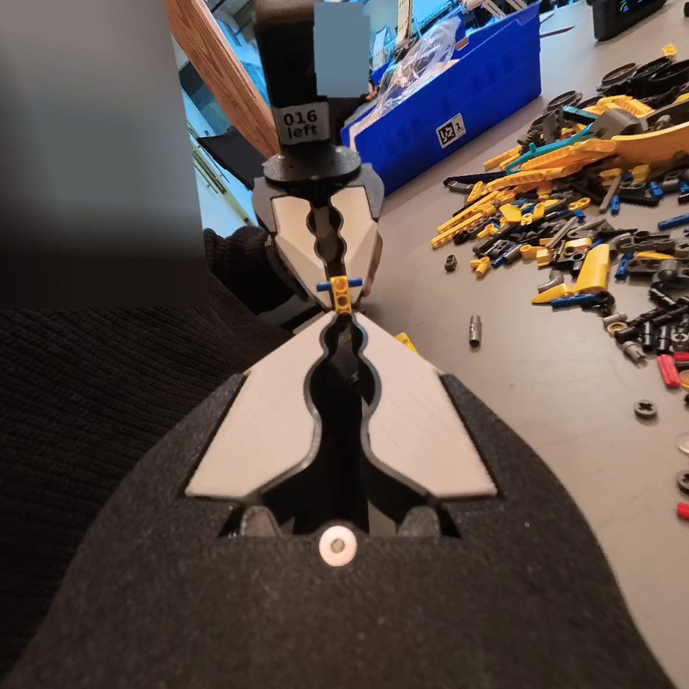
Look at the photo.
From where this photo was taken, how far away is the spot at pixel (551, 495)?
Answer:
0.063 m
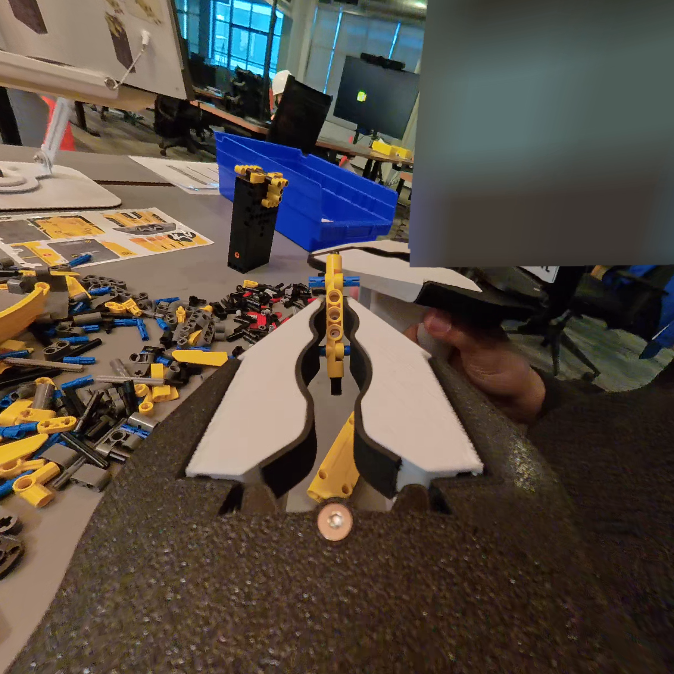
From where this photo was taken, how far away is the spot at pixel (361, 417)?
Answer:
0.076 m
